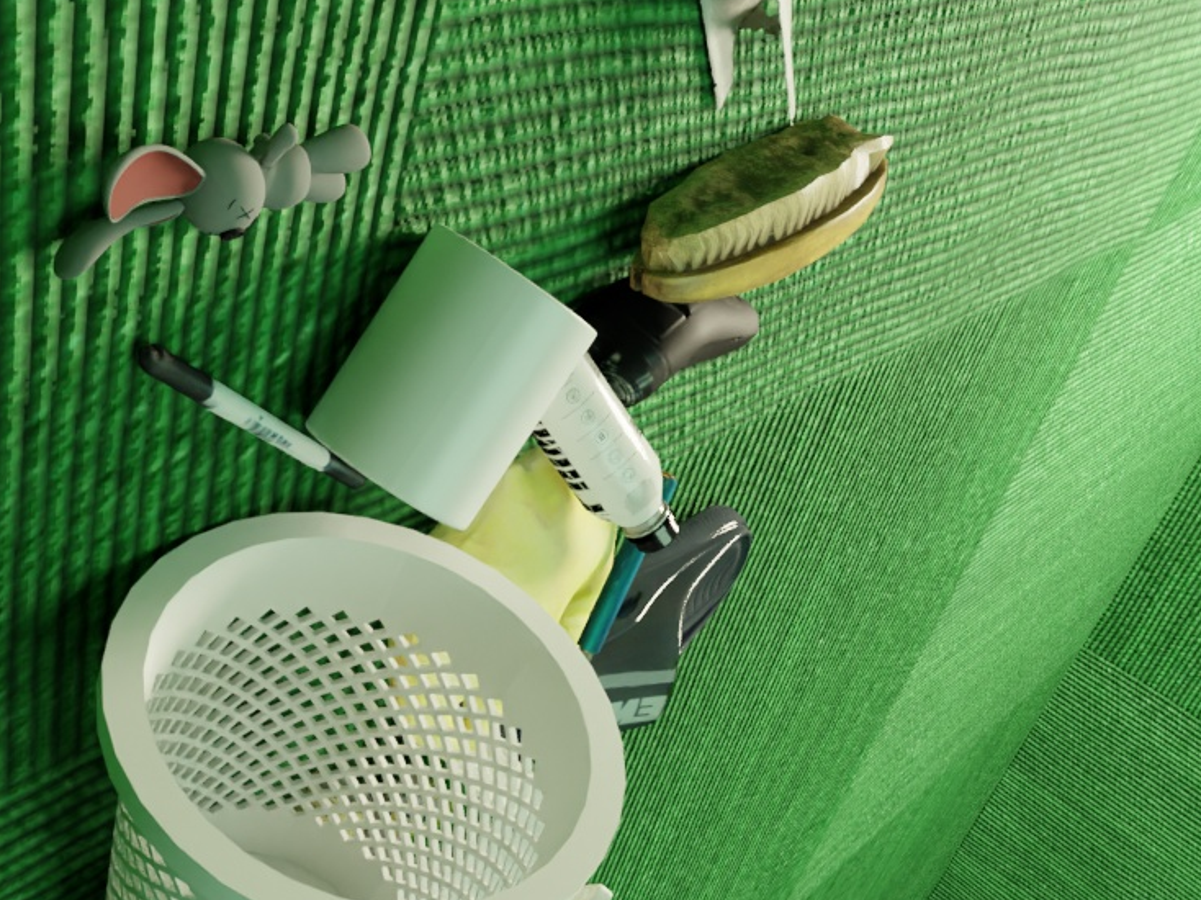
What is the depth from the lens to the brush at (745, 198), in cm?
70.6
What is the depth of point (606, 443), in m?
0.651
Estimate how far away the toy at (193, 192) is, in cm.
45.7
